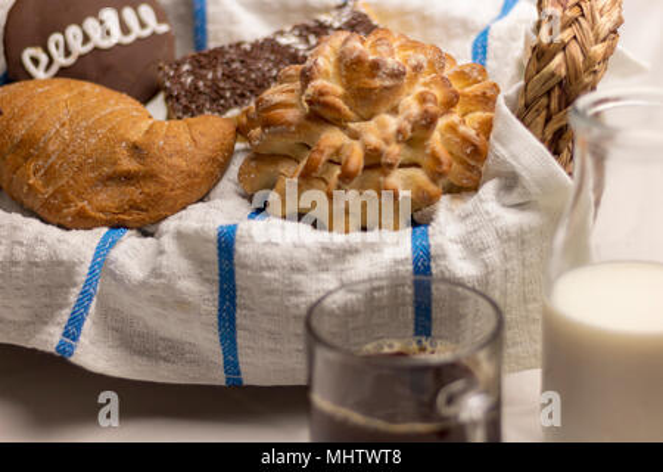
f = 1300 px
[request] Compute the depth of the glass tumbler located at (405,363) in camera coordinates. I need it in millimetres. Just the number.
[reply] 470
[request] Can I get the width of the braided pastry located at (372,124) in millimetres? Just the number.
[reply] 123
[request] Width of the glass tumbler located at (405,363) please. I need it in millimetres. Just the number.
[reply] 71
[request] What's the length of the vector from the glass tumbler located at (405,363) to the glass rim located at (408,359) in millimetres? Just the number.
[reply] 6
